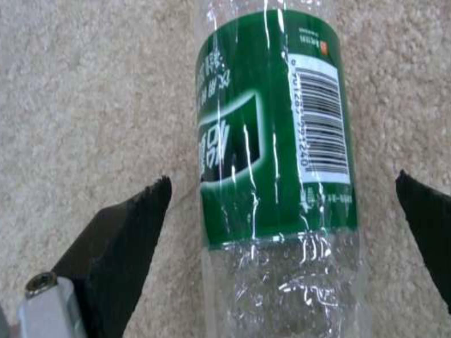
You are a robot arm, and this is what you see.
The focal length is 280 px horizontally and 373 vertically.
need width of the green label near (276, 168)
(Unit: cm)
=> 5.1
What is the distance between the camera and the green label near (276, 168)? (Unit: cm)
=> 8.2
